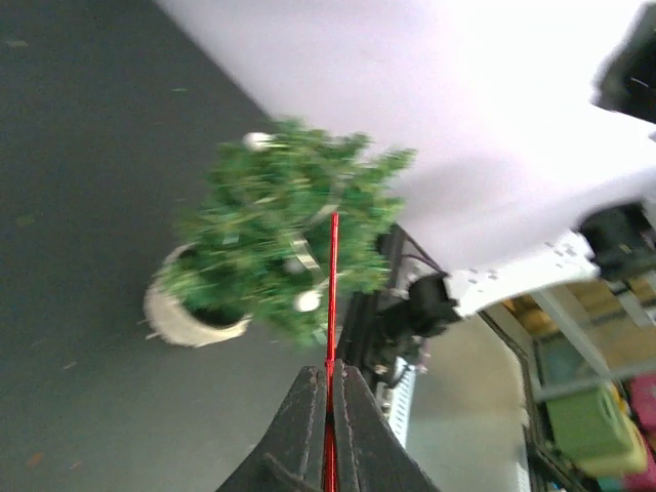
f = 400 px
Depth estimate for pixel (x=308, y=262), please. Tell me briefly.
Answer:
29.8 cm, roughly.
Depth estimate for pixel (x=90, y=265), please. Tell me briefly.
Answer:
41.2 cm, roughly.
Depth estimate for pixel (x=235, y=303), please. Tell me briefly.
Answer:
30.3 cm, roughly.
Depth estimate for pixel (x=613, y=441), please. Tell me briefly.
Answer:
243.3 cm, roughly.
Depth estimate for pixel (x=446, y=92), please. Tell me briefly.
Answer:
73.6 cm, roughly.
Depth estimate for pixel (x=103, y=470), please. Tell me briefly.
Answer:
33.8 cm, roughly.
